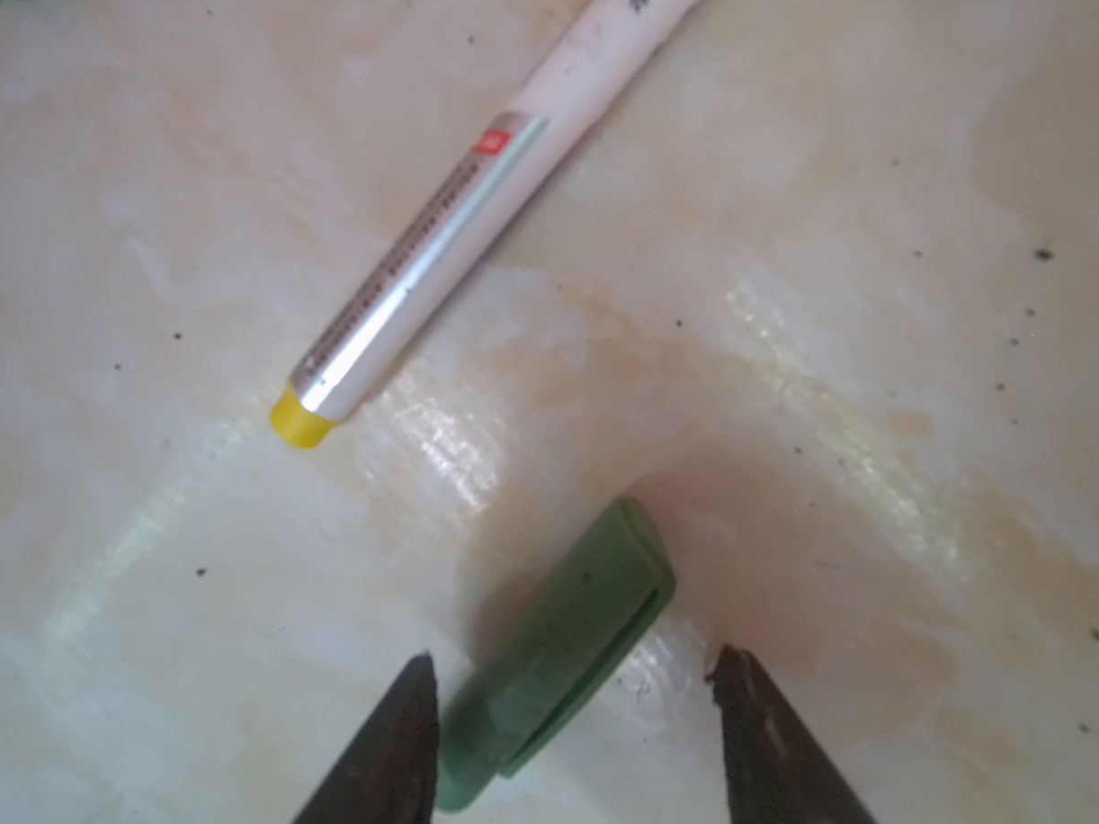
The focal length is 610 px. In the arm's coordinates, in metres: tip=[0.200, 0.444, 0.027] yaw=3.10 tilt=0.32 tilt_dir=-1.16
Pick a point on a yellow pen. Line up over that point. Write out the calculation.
Yellow pen: pixel (517, 134)
Going straight down, the gripper lands at: (571, 684)
Offset right in the picture ≈ -0.006 m
Offset up in the picture ≈ 0.077 m
Picture right, in the arm's axes = (cos(yaw), sin(yaw)) = (cos(3.10), sin(3.10)) = (-0.999, 0.042)
Picture up, in the arm's axes = (-sin(yaw), cos(yaw)) = (-0.042, -0.999)
Move = offset right × picture right + offset up × picture up = -0.006 × (-0.999, 0.042) + 0.077 × (-0.042, -0.999) = (0.003, -0.077) m
Goal = tip + move = (0.200, 0.444) + (0.003, -0.077) = (0.203, 0.367) m
Length of the move = √(0.003² + (-0.077)²) = 0.077 m
Lined up to begin with (within 0.02 m)? 0.077 ≥ 0.02, so no
